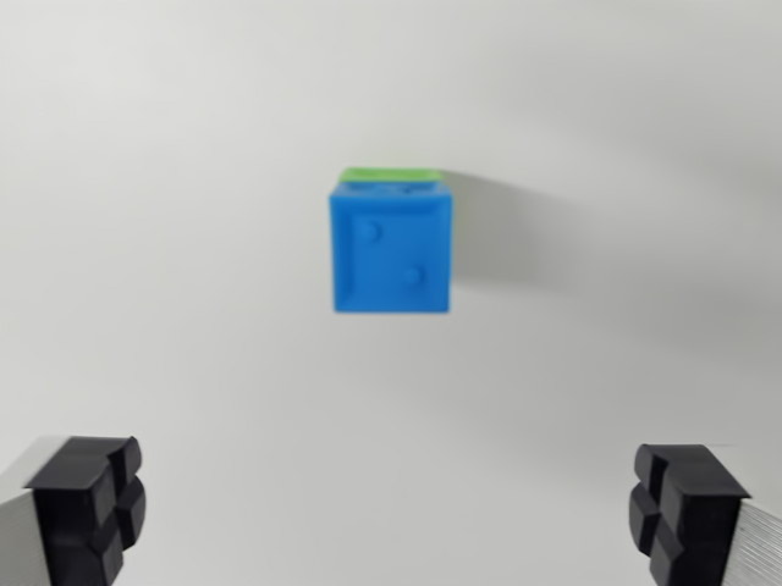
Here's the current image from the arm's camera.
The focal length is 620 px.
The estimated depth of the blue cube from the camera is 26.9 centimeters.
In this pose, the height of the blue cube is 10.1 centimeters.
